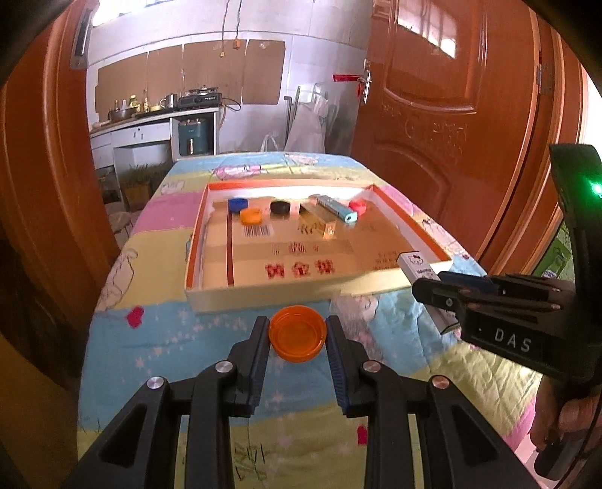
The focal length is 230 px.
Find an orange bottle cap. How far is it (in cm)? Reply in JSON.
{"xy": [297, 330], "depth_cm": 11.8}
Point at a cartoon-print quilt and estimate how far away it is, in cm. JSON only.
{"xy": [297, 440], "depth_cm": 12.5}
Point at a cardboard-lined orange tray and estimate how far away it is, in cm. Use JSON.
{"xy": [281, 260], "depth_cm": 25.6}
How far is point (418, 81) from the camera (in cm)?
55.4
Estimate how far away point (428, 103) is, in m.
0.559
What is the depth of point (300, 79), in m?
1.632
